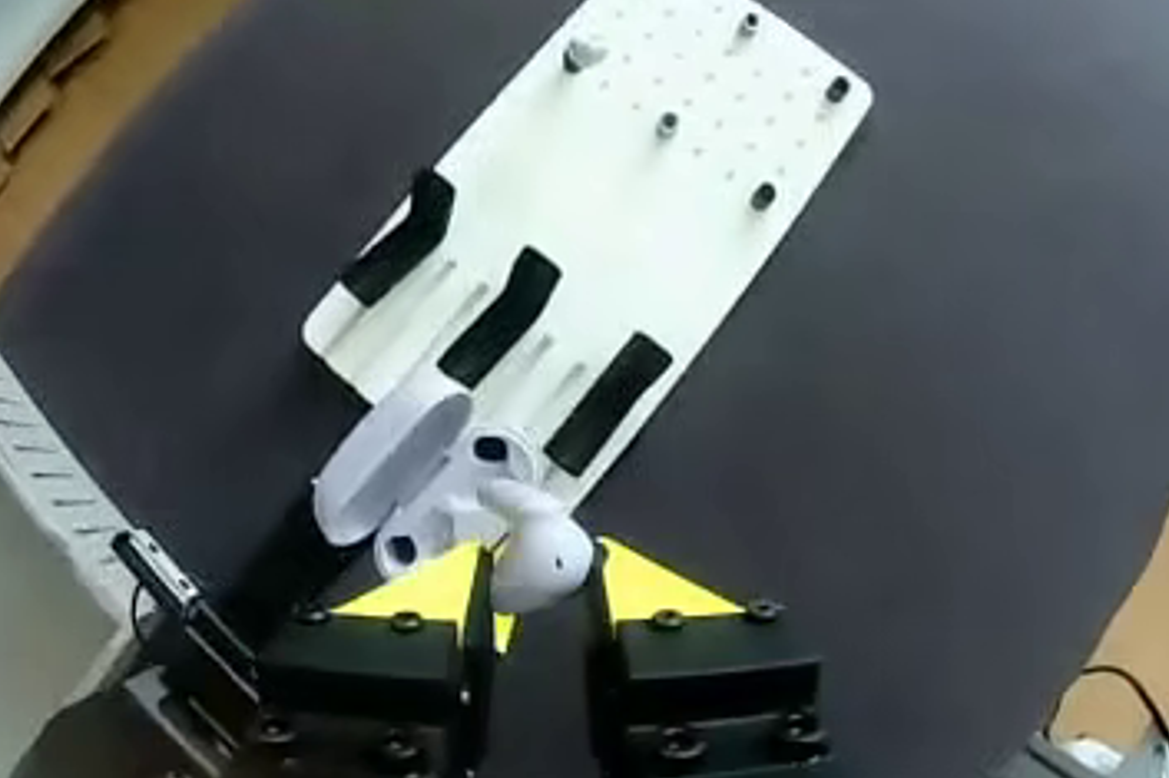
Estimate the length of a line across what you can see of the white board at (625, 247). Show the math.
True size: about 16.0 cm
Edge pixels: (470, 126), (721, 322)
Size in the image = sqrt((721 - 470)^2 + (322 - 126)^2) = 318 px
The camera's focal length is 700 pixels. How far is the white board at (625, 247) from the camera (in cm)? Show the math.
Depth = focal length * true size / size in the image = 700 * 16.0 / 318 = 35.2 cm
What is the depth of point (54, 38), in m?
1.158
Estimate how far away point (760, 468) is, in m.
0.325
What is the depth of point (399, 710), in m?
0.070
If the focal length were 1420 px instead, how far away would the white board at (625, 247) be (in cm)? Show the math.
Depth = focal length * true size / size in the image = 1420 * 16.0 / 318 = 71.4 cm
